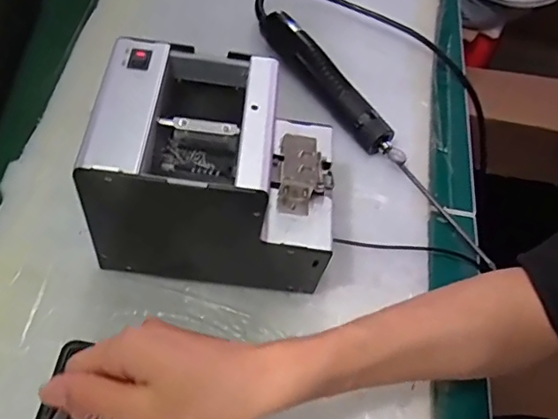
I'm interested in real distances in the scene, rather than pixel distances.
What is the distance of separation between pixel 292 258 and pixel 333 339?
3.99 inches

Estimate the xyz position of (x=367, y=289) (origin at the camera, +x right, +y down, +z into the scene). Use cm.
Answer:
(7.6, 6.9, 46.4)

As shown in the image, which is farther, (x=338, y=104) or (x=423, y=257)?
(x=338, y=104)

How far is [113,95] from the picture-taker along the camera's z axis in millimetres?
363

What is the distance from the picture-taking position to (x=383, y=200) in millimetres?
519

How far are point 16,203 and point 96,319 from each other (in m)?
0.142

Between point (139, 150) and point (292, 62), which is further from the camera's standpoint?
point (292, 62)

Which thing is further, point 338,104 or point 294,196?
point 338,104

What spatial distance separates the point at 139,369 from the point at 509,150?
1.026m

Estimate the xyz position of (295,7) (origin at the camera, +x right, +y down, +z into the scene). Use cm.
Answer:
(1.8, -22.9, 60.8)

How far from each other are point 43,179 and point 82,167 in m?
0.184

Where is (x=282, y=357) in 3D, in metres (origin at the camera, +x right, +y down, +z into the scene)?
(0.002, 0.081, 0.292)

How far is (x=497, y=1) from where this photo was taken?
42.44 inches

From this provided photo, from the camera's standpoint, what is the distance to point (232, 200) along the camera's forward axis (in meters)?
0.346

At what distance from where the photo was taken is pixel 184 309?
43.5 centimetres

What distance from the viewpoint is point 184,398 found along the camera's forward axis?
26.6 cm

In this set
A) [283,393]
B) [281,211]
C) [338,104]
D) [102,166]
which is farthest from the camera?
[338,104]

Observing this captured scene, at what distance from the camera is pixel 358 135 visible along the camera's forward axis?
537 millimetres

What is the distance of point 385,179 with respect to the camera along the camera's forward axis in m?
0.525

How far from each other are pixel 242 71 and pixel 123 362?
9.11 inches

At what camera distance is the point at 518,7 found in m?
1.082

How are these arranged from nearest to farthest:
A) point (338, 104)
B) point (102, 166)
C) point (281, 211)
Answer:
1. point (102, 166)
2. point (281, 211)
3. point (338, 104)

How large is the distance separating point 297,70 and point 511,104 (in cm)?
84.5
